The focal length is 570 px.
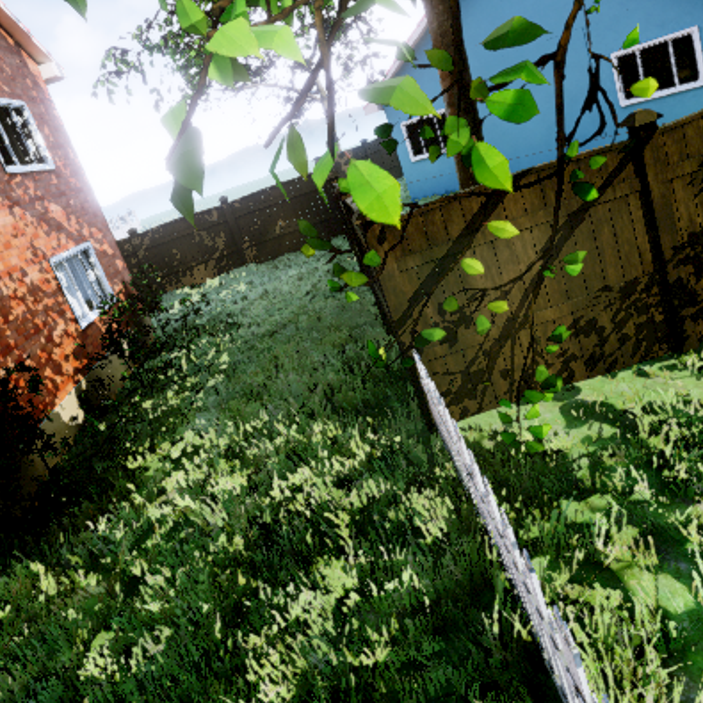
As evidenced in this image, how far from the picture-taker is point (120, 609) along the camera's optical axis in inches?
214

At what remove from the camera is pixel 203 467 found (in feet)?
23.2

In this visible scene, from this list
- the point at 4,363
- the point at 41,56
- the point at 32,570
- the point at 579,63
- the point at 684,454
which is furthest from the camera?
the point at 579,63

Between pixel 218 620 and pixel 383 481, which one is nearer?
pixel 218 620

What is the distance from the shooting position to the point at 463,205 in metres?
5.55

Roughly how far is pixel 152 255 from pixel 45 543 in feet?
41.8

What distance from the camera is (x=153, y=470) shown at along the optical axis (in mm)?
7247

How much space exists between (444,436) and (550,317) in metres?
1.72

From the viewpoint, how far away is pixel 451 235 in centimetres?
565

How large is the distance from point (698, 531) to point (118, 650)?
4.52m

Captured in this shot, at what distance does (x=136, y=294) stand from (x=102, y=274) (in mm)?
1623

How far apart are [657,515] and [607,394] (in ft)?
5.79

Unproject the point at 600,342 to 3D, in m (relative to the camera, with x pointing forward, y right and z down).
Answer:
(6.18, 2.67, -0.13)

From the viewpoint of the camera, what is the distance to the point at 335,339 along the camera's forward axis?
9490 mm

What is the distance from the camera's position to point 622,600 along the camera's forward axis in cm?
387

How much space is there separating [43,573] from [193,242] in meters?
13.5

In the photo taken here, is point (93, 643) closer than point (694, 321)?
Yes

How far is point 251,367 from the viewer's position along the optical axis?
9.52 meters

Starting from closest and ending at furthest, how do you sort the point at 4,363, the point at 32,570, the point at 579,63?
the point at 32,570, the point at 4,363, the point at 579,63

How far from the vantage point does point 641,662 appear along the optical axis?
354 centimetres

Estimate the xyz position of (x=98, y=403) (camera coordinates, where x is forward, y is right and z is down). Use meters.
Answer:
(10.40, -4.56, 0.87)

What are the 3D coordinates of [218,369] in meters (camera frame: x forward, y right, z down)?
(10.18, -2.37, 0.26)

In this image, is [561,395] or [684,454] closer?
[684,454]
